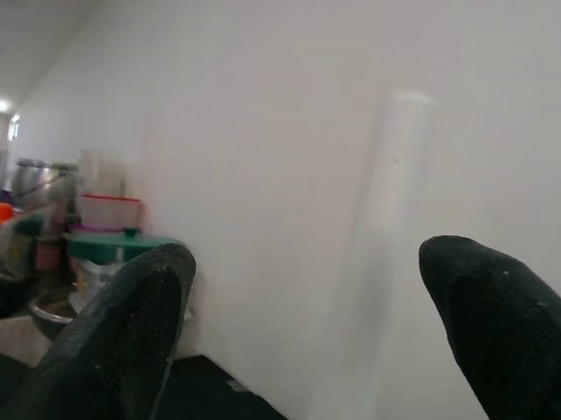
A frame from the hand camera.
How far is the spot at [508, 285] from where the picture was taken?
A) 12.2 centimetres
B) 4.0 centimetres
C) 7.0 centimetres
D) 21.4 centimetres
C

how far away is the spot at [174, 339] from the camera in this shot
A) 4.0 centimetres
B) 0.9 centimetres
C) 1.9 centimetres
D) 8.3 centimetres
D

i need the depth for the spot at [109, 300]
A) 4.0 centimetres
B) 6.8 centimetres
B

